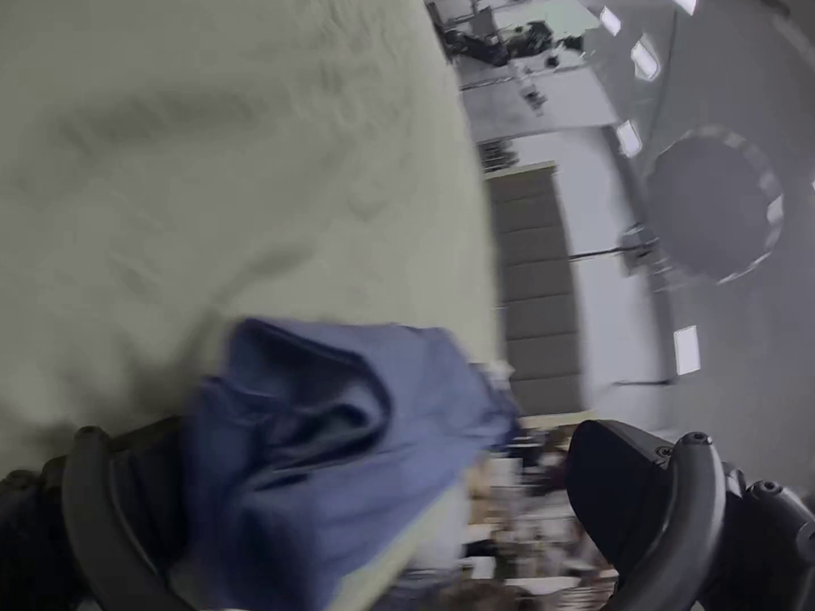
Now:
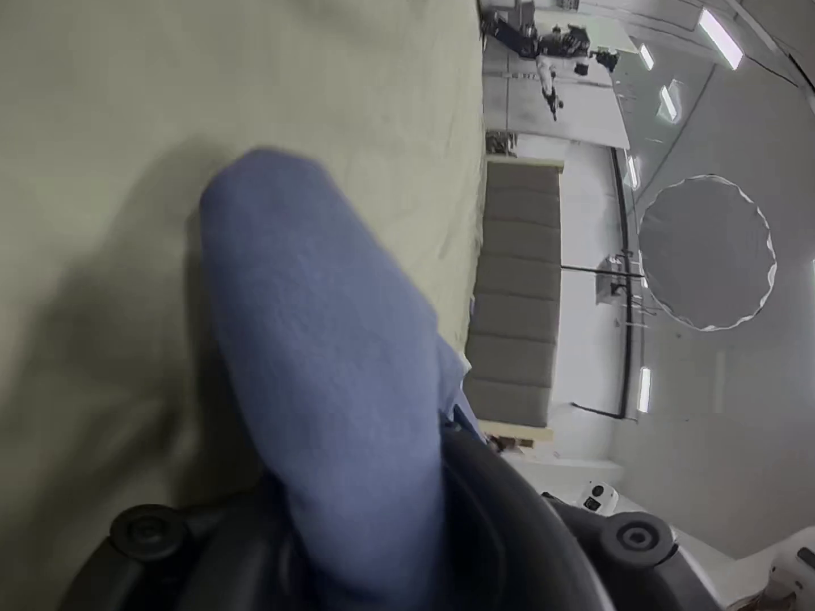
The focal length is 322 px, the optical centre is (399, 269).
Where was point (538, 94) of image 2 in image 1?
[519, 96]
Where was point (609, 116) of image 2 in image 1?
[589, 98]
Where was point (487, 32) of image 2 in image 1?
[455, 52]
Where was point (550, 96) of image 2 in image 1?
[530, 95]
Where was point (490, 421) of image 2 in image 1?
[541, 415]
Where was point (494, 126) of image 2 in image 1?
[485, 137]
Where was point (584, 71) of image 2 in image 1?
[555, 62]
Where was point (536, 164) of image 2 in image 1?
[530, 170]
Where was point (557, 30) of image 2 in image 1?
[519, 30]
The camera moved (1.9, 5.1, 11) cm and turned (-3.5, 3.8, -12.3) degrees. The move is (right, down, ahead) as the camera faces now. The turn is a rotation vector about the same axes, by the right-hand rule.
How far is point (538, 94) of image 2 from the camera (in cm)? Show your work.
Match in image 1: (519, 96)
Lens distortion: too large to triangulate
Depth by eye ≈ 288.0 cm
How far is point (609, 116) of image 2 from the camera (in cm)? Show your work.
Match in image 1: (589, 98)
Lens distortion: too large to triangulate
Depth by eye ≈ 258.4 cm
